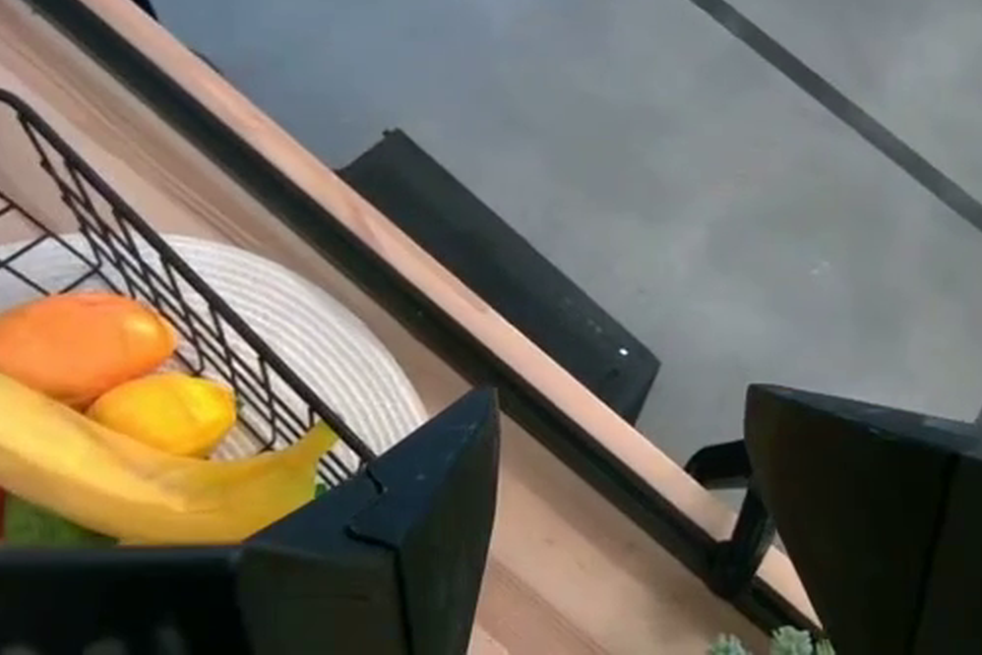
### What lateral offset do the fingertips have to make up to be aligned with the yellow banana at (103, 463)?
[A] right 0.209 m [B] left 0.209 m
B

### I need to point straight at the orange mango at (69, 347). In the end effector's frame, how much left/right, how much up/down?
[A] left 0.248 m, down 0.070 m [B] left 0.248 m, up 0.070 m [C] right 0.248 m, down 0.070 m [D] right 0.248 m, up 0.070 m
A

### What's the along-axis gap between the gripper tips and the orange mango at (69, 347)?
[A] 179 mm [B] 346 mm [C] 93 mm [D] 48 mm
A

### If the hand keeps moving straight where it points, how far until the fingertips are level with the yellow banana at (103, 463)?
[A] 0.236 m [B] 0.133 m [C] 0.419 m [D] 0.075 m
B

